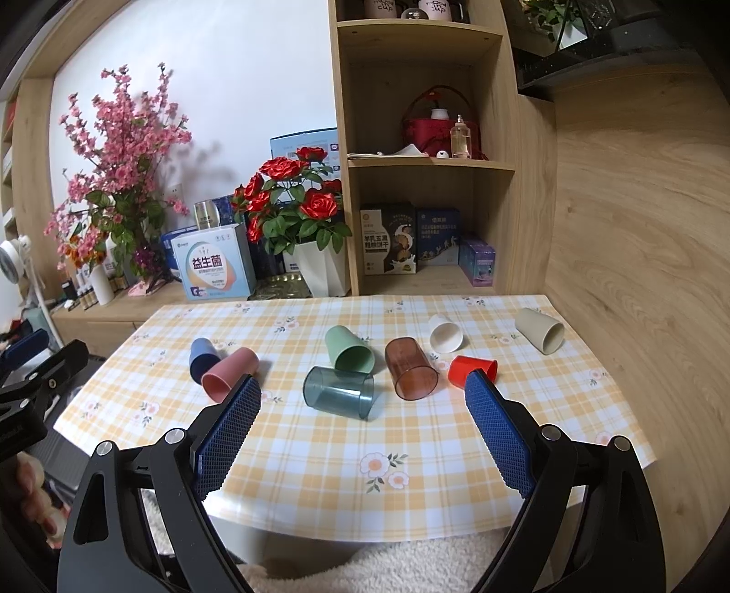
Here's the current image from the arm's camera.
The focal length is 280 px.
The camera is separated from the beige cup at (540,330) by 0.466 meters.
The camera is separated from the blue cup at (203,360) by 0.465 meters.
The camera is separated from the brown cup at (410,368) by 0.394 meters.
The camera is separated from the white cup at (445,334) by 0.521 meters.
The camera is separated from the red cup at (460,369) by 0.412 meters.
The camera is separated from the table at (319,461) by 0.332 meters.
